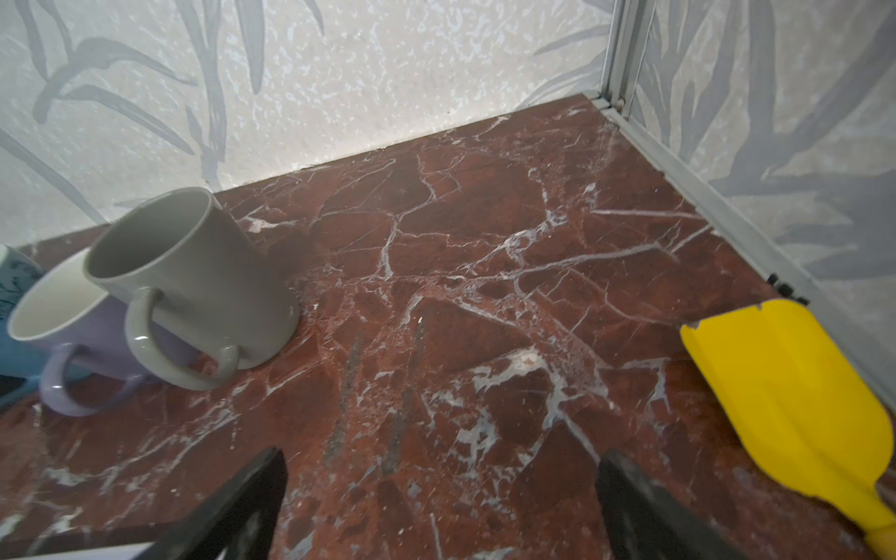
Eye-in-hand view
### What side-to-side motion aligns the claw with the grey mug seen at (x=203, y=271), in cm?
14.2 to the left

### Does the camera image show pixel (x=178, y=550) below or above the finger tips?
below

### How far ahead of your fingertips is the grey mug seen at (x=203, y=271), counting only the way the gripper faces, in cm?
11.8

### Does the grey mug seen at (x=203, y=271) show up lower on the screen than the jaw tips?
no

